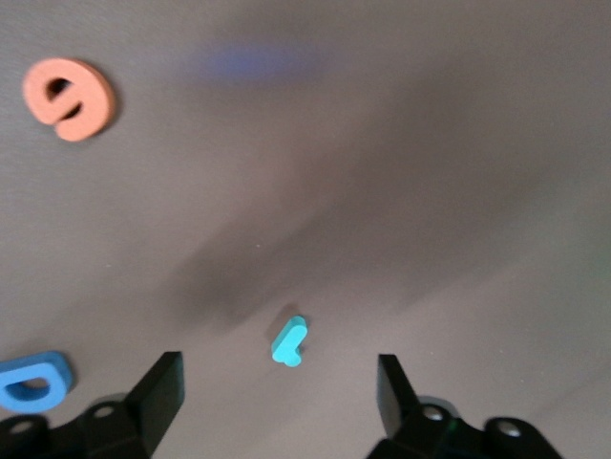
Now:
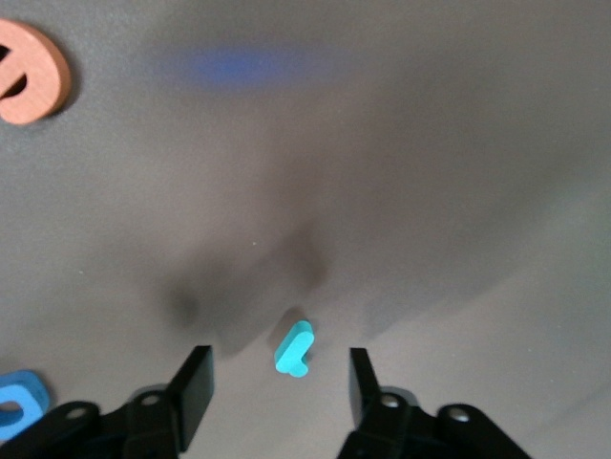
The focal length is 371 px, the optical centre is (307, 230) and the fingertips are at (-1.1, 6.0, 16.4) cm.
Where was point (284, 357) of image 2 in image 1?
[280, 348]
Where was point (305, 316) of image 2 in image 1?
[300, 312]
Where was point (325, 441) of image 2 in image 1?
[315, 429]
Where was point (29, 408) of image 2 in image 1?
[55, 385]
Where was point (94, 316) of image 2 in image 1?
[116, 305]
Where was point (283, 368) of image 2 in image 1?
[278, 358]
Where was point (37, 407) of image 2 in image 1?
[62, 385]
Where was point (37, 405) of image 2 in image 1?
[62, 383]
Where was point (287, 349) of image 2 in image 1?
[283, 341]
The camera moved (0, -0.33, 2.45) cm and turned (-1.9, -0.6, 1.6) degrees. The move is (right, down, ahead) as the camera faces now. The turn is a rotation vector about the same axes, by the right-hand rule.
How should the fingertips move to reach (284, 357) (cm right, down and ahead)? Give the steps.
Same point in image 1: (280, 348)
Lens distortion: small
With the camera's turn undone = (280, 348) rotated by (1.9, 0.6, -1.6) degrees = (287, 335)
Parallax in y = 335 - 357 = -22 px
Pixels from centre = 335 - 230 = 105 px
Depth = (focal length * move down - pixels from centre * move ahead) / parallax = (371 * (-0.33) - 105 * 2.45) / (-22) = (-122.43 - 257.25) / (-22) = -379.68 / (-22) = 17.3 cm
Right of the camera = (x - centre x) * depth / focal length = (284 - 307) * 17.3 / 371 = -1.1 cm
Down from the camera = (y - centre y) * depth / focal length = (357 - 230) * 17.3 / 371 = 5.9 cm
Offset = (right, down, depth) - fingertips = (-1.1, 5.9, 17.3) - (-1.1, 6.0, 16.4) = (0.0, -0.1, 0.9) cm
Between the fingers? maybe
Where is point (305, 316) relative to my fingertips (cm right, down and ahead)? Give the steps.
Same point in image 1: (300, 312)
Lens distortion: small
With the camera's turn undone = (300, 312) rotated by (1.9, 0.6, -1.6) degrees = (306, 299)
Parallax in y = 299 - 316 = -17 px
Pixels from centre = 299 - 230 = 69 px
Depth = (focal length * move down - pixels from centre * move ahead) / parallax = (371 * (-0.33) - 69 * 2.45) / (-17) = (-122.43 - 169.05) / (-17) = -291.48 / (-17) = 17.1 cm
Right of the camera = (x - centre x) * depth / focal length = (305 - 307) * 17.1 / 371 = -0.1 cm
Down from the camera = (y - centre y) * depth / focal length = (316 - 230) * 17.1 / 371 = 4.0 cm
Offset = (right, down, depth) - fingertips = (-0.1, 4.0, 17.1) - (-1.1, 6.0, 16.4) = (1.0, -2.0, 0.7) cm
Between the fingers? no
